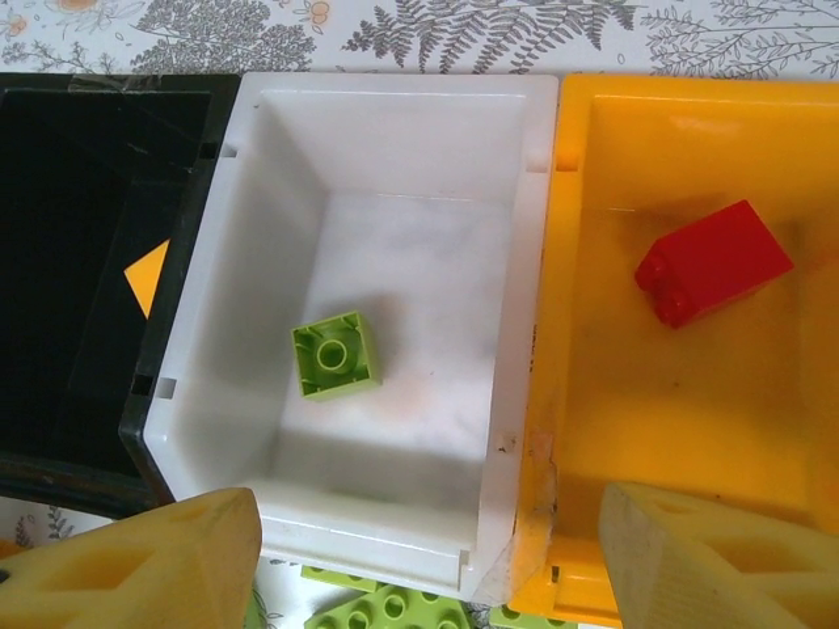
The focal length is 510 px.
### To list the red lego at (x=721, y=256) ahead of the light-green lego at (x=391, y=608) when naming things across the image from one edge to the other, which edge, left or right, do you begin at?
right

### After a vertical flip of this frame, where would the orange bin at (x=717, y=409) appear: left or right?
right

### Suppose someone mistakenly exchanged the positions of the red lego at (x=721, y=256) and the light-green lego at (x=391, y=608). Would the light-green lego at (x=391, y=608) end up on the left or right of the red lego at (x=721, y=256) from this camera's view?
right

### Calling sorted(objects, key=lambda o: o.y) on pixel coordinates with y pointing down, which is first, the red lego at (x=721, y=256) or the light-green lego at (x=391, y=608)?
the red lego

